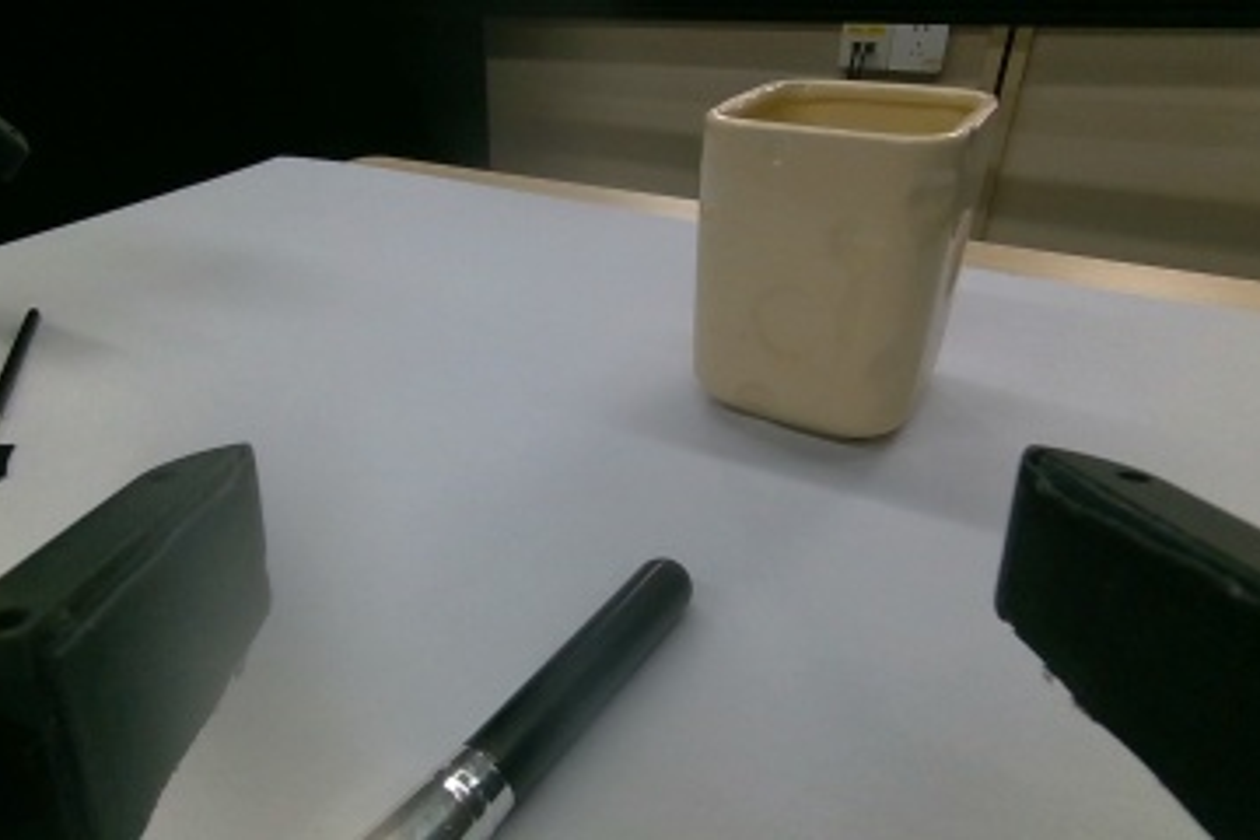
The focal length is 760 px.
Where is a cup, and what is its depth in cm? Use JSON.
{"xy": [845, 162], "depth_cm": 22.4}
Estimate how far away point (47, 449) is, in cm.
30.1
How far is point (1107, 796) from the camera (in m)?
0.163
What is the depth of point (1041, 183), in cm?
130.8
